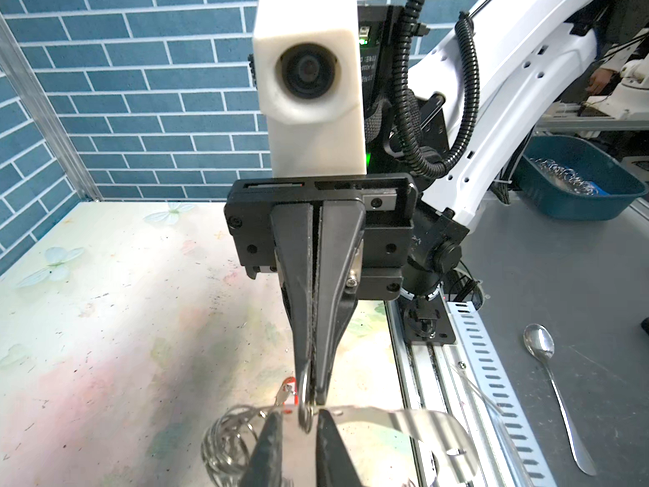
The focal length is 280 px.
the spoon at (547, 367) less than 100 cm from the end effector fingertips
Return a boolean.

true

